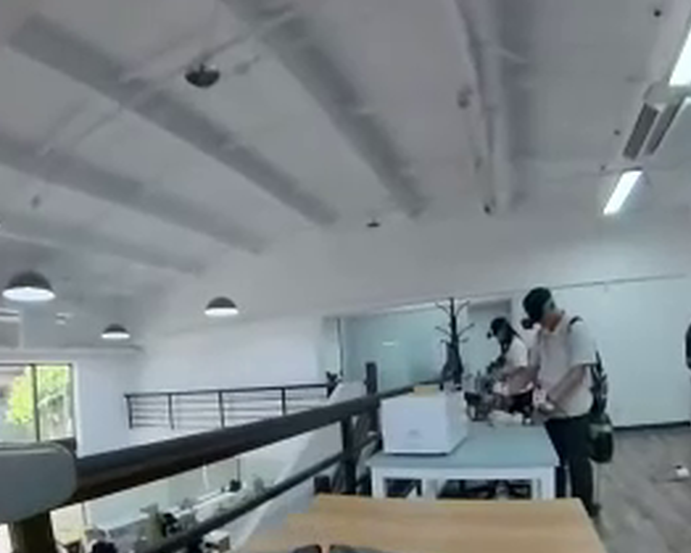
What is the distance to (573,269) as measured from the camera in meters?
5.06

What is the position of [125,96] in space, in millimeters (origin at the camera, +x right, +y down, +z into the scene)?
(-1807, -1579, 3045)

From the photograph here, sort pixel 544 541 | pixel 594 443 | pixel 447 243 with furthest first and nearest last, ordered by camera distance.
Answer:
pixel 447 243, pixel 594 443, pixel 544 541

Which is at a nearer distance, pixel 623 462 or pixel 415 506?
pixel 415 506

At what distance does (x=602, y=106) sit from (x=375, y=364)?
4.29 meters

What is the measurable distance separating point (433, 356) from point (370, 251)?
6.368ft

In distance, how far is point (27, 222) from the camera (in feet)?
14.61

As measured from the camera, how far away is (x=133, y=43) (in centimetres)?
264.8

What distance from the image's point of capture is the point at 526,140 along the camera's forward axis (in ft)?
13.01

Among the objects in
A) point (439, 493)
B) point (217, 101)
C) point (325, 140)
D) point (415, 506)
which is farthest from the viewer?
point (325, 140)

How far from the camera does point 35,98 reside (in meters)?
2.84

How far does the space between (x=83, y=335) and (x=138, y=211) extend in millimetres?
3378

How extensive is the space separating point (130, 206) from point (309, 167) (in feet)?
7.32

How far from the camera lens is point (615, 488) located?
2488 mm

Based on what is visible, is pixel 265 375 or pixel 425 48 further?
pixel 265 375

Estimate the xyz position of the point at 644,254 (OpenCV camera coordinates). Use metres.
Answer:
(3.958, -0.441, 4.669)

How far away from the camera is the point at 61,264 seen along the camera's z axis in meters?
5.85

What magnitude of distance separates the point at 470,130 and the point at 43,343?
7253 millimetres

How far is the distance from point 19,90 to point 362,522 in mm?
3974

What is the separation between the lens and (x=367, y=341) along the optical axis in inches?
256.48

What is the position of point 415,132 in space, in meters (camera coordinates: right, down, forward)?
(0.714, -1.492, 4.089)

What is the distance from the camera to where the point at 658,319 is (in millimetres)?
4429

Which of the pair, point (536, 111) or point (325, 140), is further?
point (325, 140)
